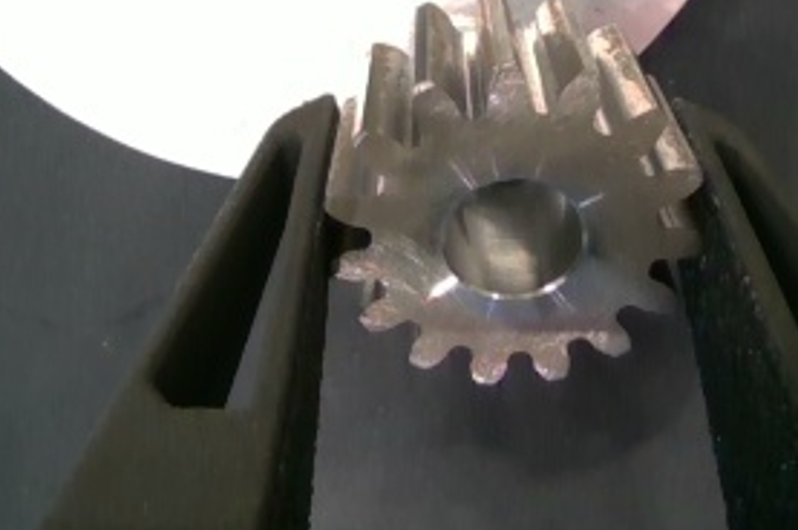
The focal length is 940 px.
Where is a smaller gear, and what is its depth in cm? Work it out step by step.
Position in the image: (514, 220)
Endpoints: (499, 377), (528, 24)
Apparent size = √((528 - 499)² + (377 - 24)²) = 354 px
True size ≈ 4.4 cm
Distance from the camera = focal length · true size / apparent size = 940 · 4.4 / 354 = 11.7 cm
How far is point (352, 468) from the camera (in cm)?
19.9
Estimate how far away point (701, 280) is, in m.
0.11
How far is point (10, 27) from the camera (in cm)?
14.9
